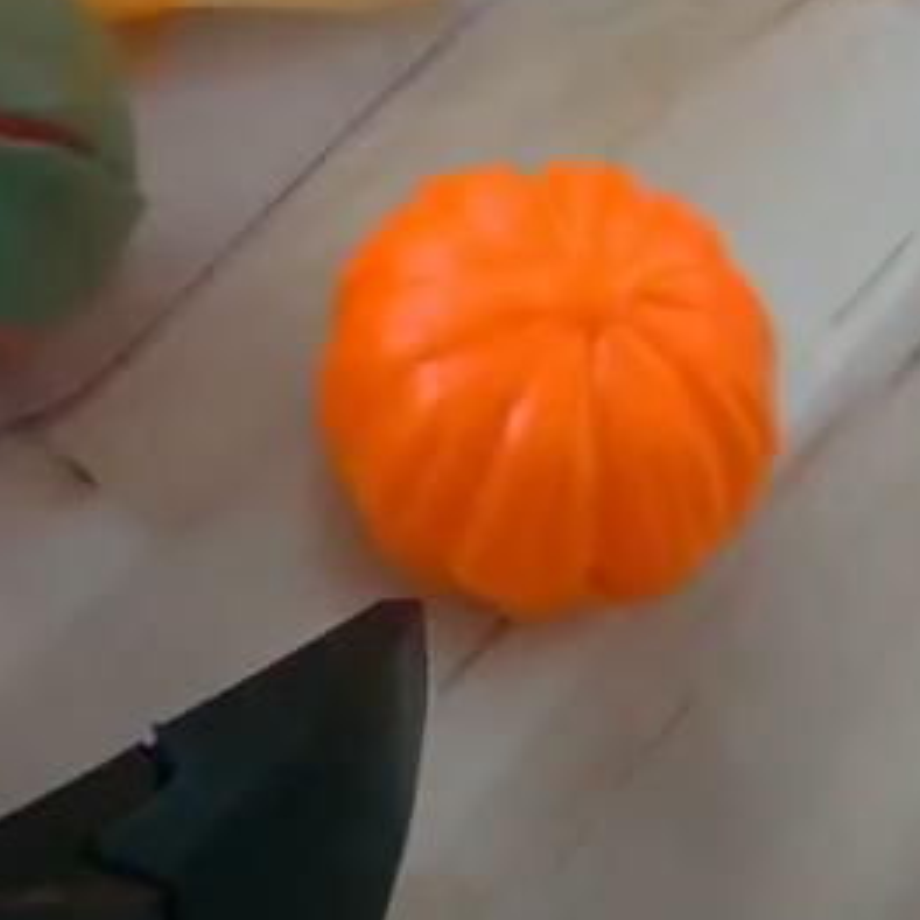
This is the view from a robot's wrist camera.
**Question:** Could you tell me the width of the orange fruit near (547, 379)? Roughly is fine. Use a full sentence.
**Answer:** The estimated width of the orange fruit near (547, 379) is 0.05 metres.

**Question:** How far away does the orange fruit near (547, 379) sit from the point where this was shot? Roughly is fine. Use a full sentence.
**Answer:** Relative to the camera, the orange fruit near (547, 379) sits at a depth of 0.11 metres.

